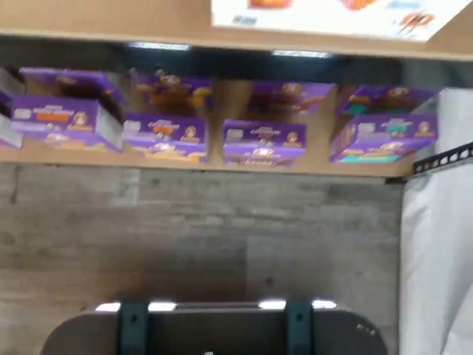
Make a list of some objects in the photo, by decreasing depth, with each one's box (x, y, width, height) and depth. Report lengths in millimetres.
1. white plastic sheet: [400, 89, 73, 266], 961 mm
2. purple snack box: [0, 68, 25, 40], 881 mm
3. purple snack box: [0, 114, 22, 35], 872 mm
4. purple snack box: [338, 85, 103, 30], 857 mm
5. purple snack box: [249, 81, 85, 33], 839 mm
6. purple snack box: [132, 70, 81, 37], 831 mm
7. purple snack box: [20, 67, 109, 38], 809 mm
8. purple snack box: [331, 114, 107, 49], 754 mm
9. purple snack box: [223, 120, 83, 47], 743 mm
10. purple snack box: [123, 112, 85, 50], 736 mm
11. purple snack box: [12, 95, 111, 57], 732 mm
12. white cardboard box: [212, 0, 260, 41], 265 mm

